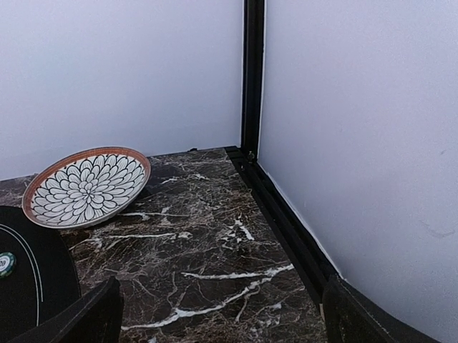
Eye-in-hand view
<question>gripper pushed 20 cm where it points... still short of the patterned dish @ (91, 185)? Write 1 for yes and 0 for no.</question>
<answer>1</answer>
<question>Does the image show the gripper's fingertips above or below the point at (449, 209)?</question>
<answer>below</answer>
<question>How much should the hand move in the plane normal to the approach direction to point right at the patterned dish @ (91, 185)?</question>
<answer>left by 21.2 cm and down by 8.5 cm</answer>
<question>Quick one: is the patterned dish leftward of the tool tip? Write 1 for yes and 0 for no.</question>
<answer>1</answer>
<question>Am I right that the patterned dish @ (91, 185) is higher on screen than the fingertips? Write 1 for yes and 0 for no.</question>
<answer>1</answer>
